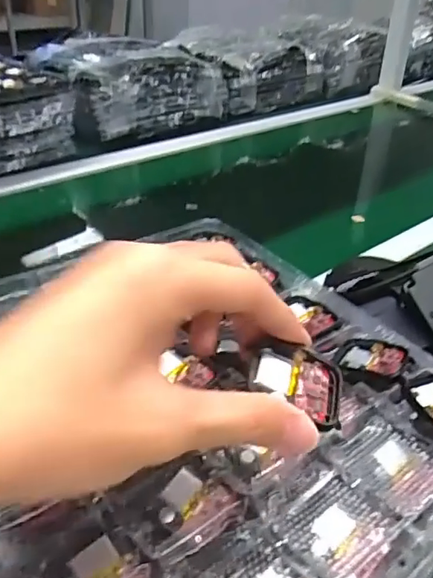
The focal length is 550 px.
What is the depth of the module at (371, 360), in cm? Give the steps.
Endpoints: (334, 355), (407, 365)
Real size ≈ 4.6 cm
Size in the image = √((407 − 334)² + (365 − 355)²) = 74 px
Depth = focal length × real size ÷ size in the image = 550 × 4.6 ÷ 74 = 34.2 cm
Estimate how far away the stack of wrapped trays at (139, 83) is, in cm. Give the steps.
Endpoints: (28, 56), (223, 115)
Real size ≈ 36.9 cm
Size in the image = √((223 − 28)² + (115 − 56)²) = 204 px
Depth = focal length × real size ÷ size in the image = 550 × 36.9 ÷ 204 = 99.5 cm
